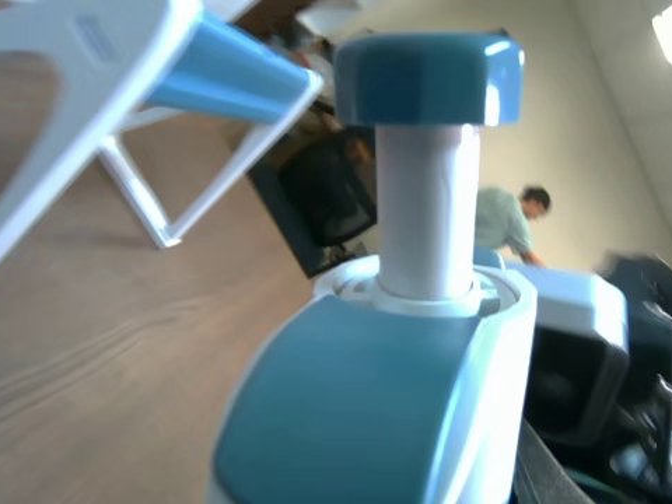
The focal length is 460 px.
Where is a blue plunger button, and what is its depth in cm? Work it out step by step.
Pixel: (430, 70)
Edges: (428, 34), (428, 125)
Size in pixels = 125 - 34 = 91 px
Real size: about 1.3 cm
Distance from the camera = focal length * real size / size in pixels = 460 * 1.3 / 91 = 6.6 cm
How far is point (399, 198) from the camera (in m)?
0.077
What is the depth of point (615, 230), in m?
4.023
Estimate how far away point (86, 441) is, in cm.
37.1
